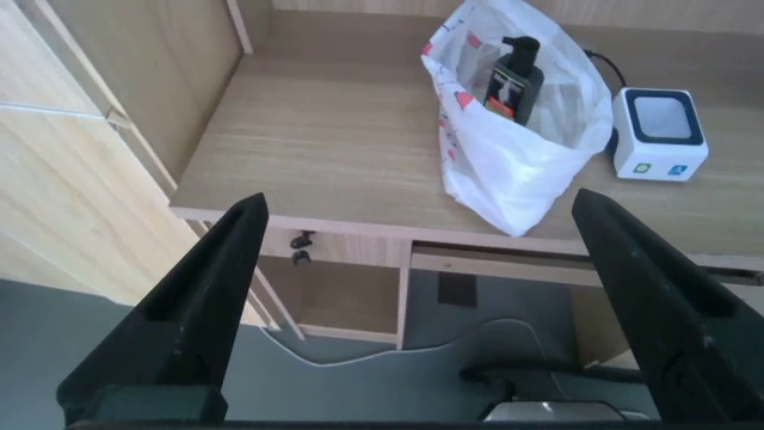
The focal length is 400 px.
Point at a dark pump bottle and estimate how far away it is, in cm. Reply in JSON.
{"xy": [516, 83], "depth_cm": 51.0}
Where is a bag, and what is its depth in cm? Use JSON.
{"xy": [513, 165], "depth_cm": 42.7}
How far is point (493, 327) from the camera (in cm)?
114.4
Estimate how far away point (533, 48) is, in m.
0.48
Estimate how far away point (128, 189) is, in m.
0.57
